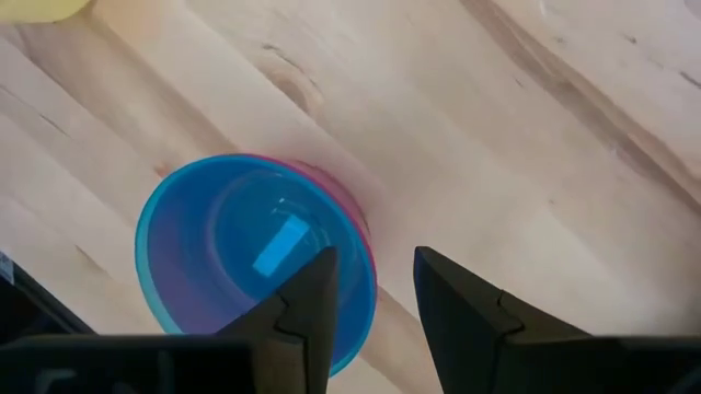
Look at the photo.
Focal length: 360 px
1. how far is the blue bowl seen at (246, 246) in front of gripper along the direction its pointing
~8.8 centimeters
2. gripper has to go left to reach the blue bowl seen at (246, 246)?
yes
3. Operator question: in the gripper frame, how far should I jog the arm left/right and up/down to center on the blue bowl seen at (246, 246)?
left by 7.0 centimeters and down by 4.3 centimeters
